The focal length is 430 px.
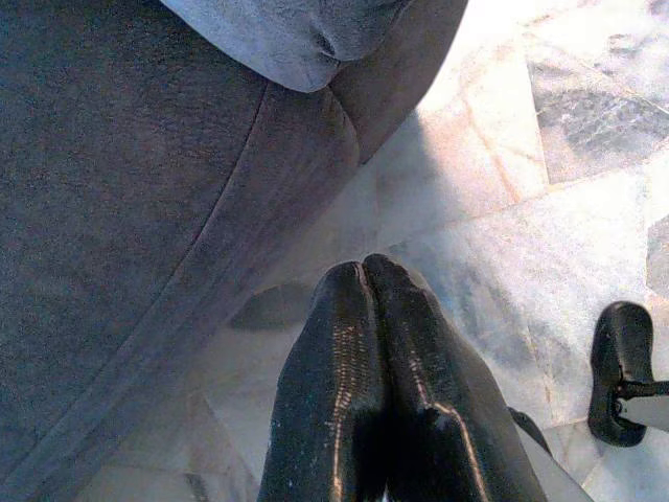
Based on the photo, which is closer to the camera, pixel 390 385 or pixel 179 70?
pixel 390 385

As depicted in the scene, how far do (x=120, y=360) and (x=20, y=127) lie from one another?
141 mm

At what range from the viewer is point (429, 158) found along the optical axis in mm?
650

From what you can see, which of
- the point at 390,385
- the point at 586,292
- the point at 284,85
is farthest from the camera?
the point at 586,292

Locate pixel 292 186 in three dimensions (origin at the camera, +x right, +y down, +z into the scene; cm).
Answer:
(-2.6, -3.8, 26.4)

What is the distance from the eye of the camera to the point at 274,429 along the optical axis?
0.063m

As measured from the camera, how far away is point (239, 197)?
23.7 cm

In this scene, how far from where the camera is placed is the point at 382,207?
654mm

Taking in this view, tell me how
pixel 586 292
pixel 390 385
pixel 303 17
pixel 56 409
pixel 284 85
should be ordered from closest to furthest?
pixel 390 385 < pixel 303 17 < pixel 284 85 < pixel 56 409 < pixel 586 292

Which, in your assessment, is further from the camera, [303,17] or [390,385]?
[303,17]

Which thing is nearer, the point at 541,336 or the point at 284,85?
the point at 284,85

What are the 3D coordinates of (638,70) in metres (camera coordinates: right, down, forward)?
(0.449, -0.263, 0.622)

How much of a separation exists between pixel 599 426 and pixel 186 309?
1.953ft

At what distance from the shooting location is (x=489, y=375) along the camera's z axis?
0.219 feet

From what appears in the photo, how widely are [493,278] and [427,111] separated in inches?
10.79

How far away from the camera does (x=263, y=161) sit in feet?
0.773

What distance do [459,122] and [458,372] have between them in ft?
2.127

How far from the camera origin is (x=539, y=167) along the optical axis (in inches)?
24.66

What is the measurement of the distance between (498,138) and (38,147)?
0.594 metres

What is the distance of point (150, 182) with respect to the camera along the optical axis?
8.52 inches

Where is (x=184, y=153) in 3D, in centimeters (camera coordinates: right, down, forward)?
(-7.6, -4.8, 21.6)

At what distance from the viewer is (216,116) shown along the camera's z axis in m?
0.215

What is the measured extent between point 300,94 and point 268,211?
7.2 centimetres
